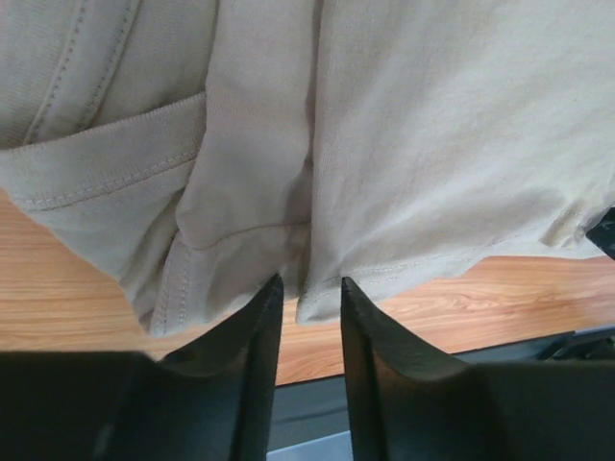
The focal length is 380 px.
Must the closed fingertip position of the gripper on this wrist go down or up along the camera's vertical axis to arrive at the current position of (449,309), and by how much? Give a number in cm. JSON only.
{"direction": "down", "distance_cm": 3.6}

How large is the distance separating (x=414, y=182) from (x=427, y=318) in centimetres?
16.1

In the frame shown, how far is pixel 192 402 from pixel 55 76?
0.276 feet

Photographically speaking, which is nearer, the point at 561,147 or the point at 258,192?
the point at 258,192

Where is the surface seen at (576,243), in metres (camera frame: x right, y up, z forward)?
(0.155, -0.006, 0.219)

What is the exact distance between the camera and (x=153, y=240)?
0.121 m

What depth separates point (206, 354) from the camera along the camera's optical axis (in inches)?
2.87

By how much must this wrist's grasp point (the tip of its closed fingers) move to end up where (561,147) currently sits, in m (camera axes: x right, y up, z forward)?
(0.109, 0.058, 0.012)

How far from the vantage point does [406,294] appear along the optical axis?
0.233 metres

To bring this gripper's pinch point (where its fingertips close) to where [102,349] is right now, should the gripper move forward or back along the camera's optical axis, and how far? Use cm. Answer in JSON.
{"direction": "forward", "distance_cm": 2.1}

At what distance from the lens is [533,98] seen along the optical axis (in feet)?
0.454

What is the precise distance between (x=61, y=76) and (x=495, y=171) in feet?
0.501

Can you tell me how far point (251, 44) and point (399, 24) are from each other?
1.60 inches

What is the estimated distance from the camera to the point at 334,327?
0.762ft

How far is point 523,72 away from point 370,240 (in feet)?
0.262

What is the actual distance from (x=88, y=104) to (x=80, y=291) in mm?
80

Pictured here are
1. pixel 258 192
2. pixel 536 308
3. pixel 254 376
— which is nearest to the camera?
pixel 254 376

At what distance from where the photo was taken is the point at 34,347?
0.505 feet

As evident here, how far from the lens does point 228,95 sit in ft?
0.329

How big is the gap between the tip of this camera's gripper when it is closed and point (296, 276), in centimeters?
0.8

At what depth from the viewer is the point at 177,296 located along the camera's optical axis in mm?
129

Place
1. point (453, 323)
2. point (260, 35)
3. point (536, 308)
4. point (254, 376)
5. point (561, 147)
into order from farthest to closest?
1. point (536, 308)
2. point (453, 323)
3. point (561, 147)
4. point (260, 35)
5. point (254, 376)

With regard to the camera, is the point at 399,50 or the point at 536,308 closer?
the point at 399,50

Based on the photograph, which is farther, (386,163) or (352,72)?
(386,163)

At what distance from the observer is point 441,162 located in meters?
0.140

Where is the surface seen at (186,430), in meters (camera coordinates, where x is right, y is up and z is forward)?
(-0.016, -0.024, 0.045)

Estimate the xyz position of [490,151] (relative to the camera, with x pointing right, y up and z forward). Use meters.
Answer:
(0.070, 0.032, 0.147)
